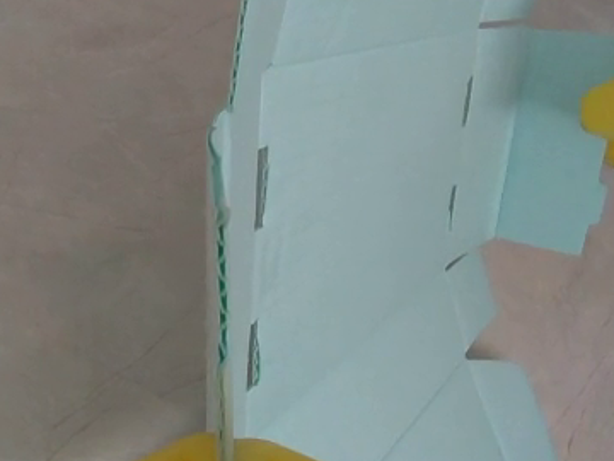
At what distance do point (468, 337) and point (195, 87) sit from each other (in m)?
0.169

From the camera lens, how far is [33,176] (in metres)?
0.240

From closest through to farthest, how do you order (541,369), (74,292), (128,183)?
(74,292)
(128,183)
(541,369)

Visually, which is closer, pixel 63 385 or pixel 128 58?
pixel 63 385

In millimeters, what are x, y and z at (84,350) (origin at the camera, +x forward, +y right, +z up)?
(231, -79, -43)

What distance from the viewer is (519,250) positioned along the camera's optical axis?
14.70 inches

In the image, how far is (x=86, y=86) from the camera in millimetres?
263

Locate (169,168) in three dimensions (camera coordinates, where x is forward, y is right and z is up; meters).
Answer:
(0.272, -0.057, 0.026)

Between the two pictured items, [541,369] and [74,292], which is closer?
[74,292]

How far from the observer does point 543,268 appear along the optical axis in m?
0.379

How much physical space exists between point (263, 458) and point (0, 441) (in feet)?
0.528

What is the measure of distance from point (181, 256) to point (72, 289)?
4.6 cm

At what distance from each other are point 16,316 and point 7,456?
0.046 meters

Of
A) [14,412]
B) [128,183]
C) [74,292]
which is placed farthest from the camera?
[128,183]

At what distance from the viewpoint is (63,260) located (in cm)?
23.7

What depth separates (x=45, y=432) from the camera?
0.216m

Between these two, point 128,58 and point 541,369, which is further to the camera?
point 541,369

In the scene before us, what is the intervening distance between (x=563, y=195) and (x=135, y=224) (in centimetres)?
18.4

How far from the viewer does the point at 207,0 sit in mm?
311

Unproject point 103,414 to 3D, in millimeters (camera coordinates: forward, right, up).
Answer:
(229, -71, -64)

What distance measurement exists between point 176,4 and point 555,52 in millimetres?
165

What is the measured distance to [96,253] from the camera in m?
0.245

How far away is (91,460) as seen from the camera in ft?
0.728
